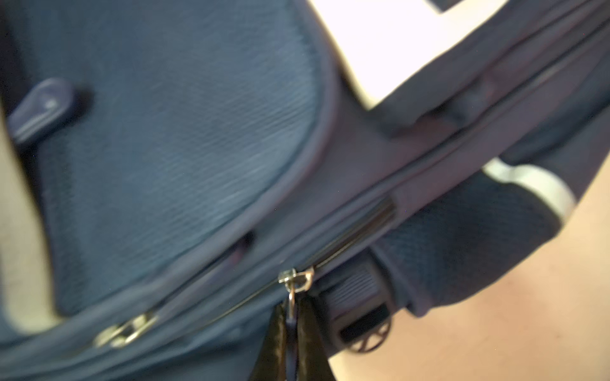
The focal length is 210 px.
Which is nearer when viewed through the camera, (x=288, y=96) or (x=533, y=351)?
(x=288, y=96)

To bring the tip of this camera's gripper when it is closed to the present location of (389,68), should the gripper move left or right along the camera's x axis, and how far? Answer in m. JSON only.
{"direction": "right", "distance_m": 0.026}

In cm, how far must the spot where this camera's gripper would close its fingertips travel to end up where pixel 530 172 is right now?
11.9

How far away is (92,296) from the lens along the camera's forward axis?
2.13 inches

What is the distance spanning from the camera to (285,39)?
5.6 cm

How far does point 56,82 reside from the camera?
5.9 cm

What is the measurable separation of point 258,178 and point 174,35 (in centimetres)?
4.8

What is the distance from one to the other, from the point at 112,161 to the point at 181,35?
0.04 metres

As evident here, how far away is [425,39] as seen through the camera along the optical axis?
0.06 m

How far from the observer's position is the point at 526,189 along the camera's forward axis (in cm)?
9.7

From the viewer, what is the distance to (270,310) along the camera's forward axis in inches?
3.60

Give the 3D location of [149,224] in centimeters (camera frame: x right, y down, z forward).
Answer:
(-3.9, 0.8, 5.6)

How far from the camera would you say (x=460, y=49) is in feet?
0.21

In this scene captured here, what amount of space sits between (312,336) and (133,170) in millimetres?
71

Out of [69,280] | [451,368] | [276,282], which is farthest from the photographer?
[451,368]

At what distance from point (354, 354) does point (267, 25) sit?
0.519ft

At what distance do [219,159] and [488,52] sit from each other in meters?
0.09

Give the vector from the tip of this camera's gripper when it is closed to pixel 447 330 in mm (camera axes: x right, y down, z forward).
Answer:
(95, 33, 41)

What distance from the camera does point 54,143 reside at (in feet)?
0.20

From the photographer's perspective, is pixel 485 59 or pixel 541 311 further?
pixel 541 311

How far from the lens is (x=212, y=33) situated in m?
0.06

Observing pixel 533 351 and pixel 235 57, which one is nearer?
pixel 235 57

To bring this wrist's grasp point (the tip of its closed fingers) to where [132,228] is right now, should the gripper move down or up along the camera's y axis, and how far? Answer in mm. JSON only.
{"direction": "up", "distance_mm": 41}

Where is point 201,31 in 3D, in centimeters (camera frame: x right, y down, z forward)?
(-2.8, -4.3, 6.1)

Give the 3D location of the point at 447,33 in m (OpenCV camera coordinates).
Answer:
(0.045, -0.044, 0.065)

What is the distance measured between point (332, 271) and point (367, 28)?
0.09 meters

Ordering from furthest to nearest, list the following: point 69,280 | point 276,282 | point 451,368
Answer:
point 451,368 > point 276,282 > point 69,280
